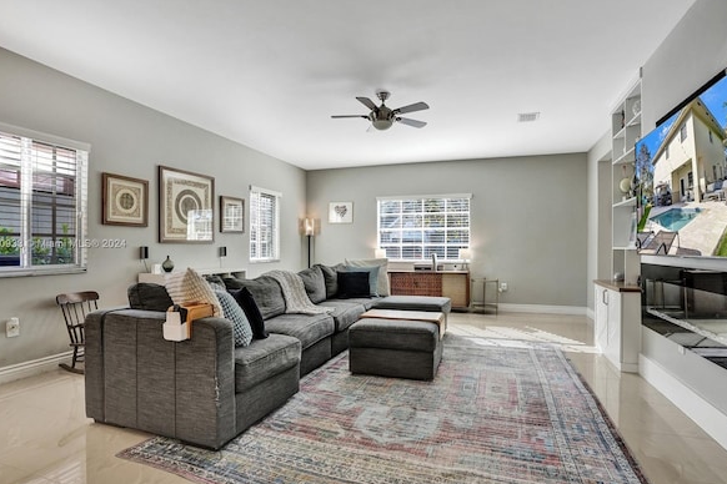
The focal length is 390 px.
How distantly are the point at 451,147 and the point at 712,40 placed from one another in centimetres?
411

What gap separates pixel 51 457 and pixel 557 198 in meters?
7.15

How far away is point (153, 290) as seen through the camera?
257cm

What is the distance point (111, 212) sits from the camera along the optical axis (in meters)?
4.13

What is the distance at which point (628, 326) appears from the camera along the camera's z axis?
3553 mm

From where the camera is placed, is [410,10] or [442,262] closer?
[410,10]

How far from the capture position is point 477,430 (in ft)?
7.88

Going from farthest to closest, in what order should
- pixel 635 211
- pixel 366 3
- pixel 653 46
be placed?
pixel 635 211, pixel 653 46, pixel 366 3

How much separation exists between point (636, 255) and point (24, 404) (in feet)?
17.5

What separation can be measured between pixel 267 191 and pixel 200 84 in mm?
3035

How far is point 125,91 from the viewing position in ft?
13.6

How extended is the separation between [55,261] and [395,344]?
129 inches

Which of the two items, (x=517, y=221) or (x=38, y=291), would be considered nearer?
(x=38, y=291)

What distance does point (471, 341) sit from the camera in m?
4.69

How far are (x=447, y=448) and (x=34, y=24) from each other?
4134 mm

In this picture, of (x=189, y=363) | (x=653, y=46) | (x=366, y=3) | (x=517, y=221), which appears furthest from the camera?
(x=517, y=221)

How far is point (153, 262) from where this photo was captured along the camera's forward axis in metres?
4.62

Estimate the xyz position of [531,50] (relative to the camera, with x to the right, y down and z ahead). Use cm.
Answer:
(141, -161, 325)

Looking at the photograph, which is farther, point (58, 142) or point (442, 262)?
point (442, 262)

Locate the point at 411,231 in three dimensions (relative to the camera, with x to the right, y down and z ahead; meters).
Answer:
(0.96, -0.21, 7.73)

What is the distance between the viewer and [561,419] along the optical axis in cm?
256

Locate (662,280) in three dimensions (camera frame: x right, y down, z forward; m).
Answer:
(2.25, 0.29, 2.90)

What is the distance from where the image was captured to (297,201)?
8054mm
